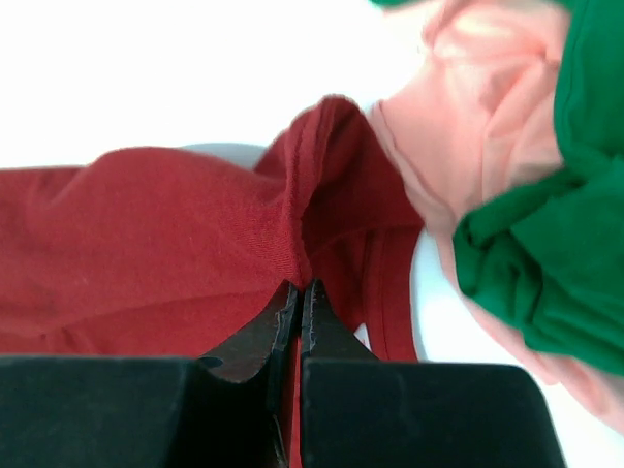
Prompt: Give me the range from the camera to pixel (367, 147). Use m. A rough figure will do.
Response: 0.19 m

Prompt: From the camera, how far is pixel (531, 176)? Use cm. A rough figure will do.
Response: 16 cm

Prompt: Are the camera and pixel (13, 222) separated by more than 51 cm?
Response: No

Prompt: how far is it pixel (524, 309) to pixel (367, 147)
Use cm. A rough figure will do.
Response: 10 cm

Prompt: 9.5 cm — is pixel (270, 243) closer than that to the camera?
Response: No

